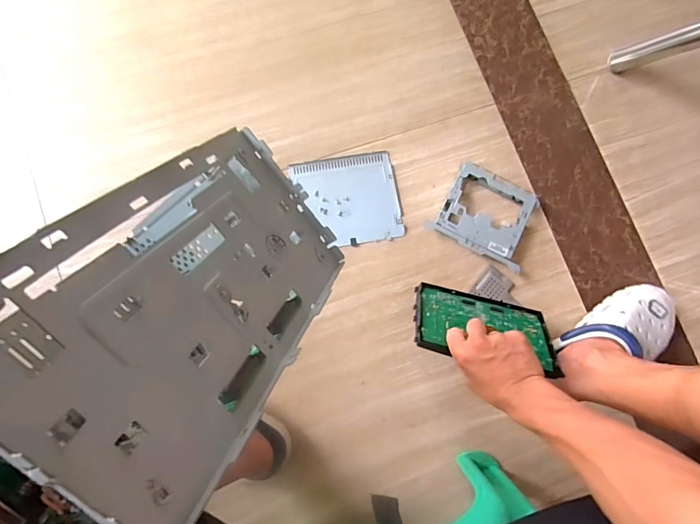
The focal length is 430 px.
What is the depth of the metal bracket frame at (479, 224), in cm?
73.5
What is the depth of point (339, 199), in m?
0.733
